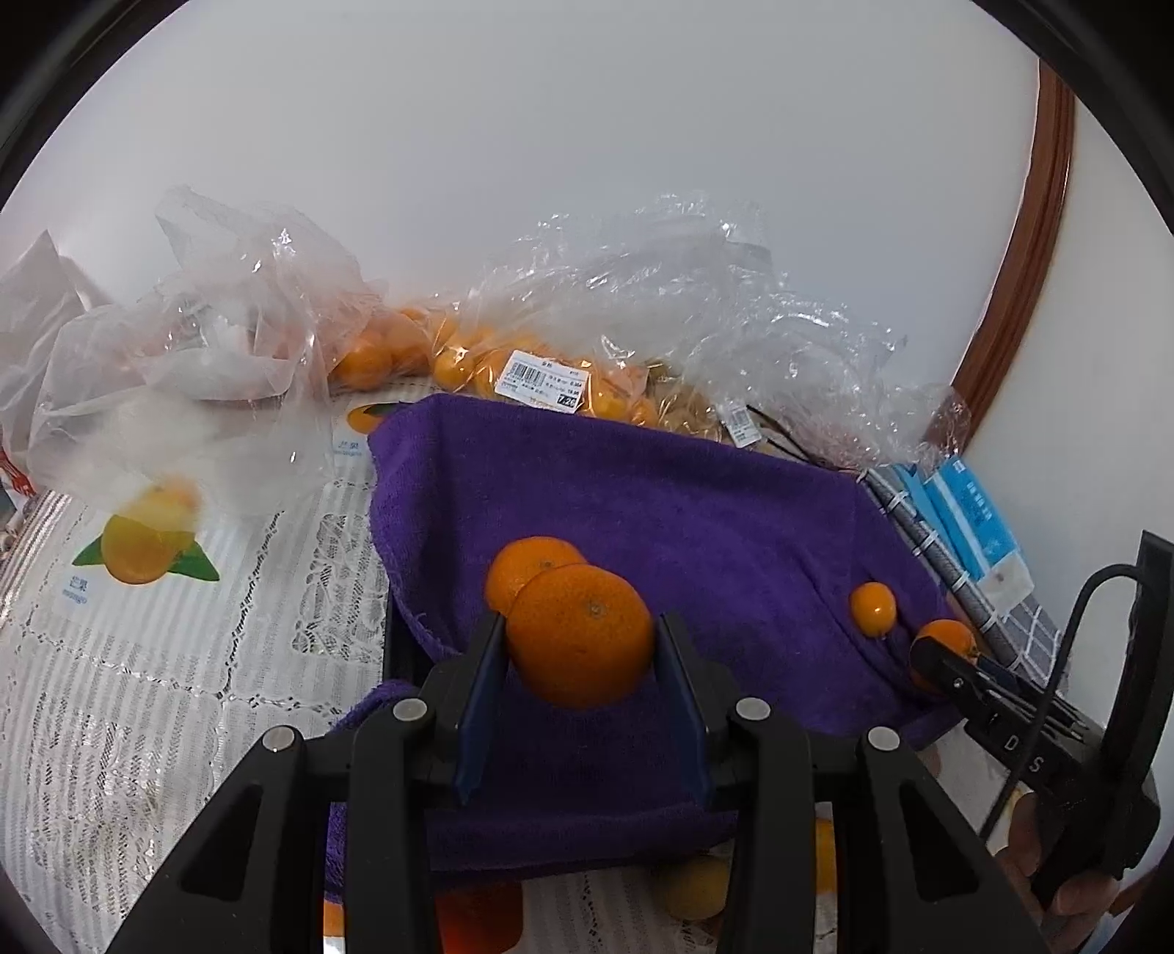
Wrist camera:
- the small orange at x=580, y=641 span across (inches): 1.5
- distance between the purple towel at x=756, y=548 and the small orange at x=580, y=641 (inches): 7.5
